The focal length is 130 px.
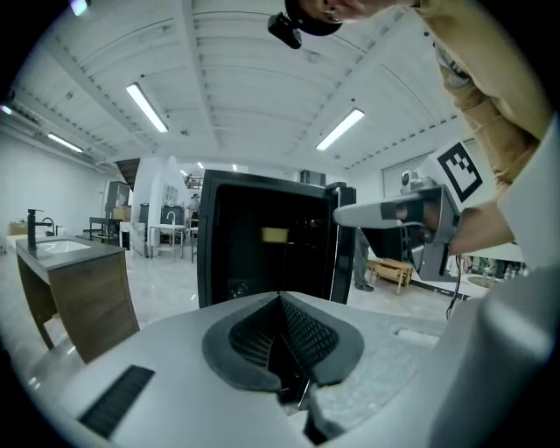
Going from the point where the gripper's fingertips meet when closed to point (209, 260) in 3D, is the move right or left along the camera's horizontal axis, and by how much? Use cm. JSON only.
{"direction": "left", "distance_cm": 17.8}

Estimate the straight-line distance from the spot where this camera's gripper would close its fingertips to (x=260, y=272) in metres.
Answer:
0.467

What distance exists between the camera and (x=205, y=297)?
11.28 inches

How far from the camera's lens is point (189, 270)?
2164 mm

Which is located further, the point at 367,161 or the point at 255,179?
the point at 367,161

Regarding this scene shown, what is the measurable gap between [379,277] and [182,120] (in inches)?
205.51

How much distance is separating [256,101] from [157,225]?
3233 millimetres

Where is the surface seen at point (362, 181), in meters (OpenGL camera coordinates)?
(2.345, 1.211, -3.308)

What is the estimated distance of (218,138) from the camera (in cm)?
255.2

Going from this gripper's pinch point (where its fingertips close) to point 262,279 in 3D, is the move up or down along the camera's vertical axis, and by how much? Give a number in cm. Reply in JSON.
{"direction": "down", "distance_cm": 18.6}

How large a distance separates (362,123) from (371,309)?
3035 millimetres

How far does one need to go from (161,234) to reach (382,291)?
5.021 metres

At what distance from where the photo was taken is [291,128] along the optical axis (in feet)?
7.607

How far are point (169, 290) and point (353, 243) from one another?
7.077 feet

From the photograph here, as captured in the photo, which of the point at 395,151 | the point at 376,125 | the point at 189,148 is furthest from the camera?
the point at 189,148

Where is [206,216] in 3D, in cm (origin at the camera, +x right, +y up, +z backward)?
(-17.6, 1.8, -29.2)

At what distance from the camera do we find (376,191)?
2.898m

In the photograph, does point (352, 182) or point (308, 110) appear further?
point (352, 182)

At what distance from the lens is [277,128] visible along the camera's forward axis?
2349 mm

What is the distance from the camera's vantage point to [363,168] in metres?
3.226

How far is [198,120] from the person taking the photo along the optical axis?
1.948 meters

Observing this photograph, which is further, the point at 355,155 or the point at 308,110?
the point at 355,155

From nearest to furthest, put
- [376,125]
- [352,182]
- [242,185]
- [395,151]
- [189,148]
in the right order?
[242,185]
[376,125]
[395,151]
[189,148]
[352,182]

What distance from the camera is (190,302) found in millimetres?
1249

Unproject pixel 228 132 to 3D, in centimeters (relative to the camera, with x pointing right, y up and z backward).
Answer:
(-111.8, 200.9, -245.4)

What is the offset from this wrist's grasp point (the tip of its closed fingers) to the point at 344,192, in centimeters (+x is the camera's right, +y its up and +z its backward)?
(17.8, 14.4, -24.6)

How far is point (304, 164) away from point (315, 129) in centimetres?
141.5
